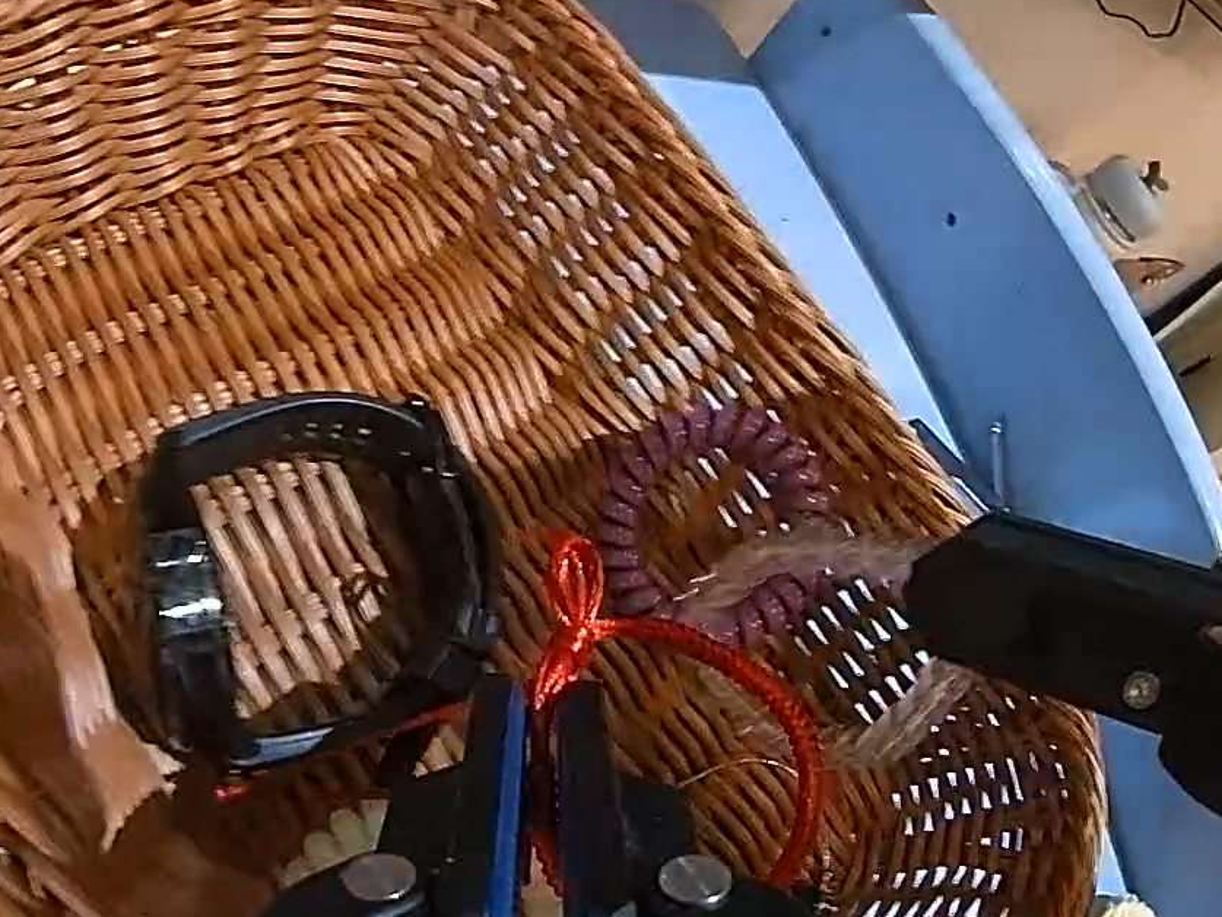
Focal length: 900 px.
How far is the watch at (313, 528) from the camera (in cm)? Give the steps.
Real size ≈ 6.0 cm
Opposite edges: (291, 395), (349, 746)
Size in pixels = sqrt((349 - 291)^2 + (746 - 395)^2) = 356 px
Distance = focal length * real size / size in pixels = 900 * 6.0 / 356 = 15.2 cm
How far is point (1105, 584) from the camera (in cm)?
10.1
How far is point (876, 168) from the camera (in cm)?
31.6
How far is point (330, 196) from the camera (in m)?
0.214
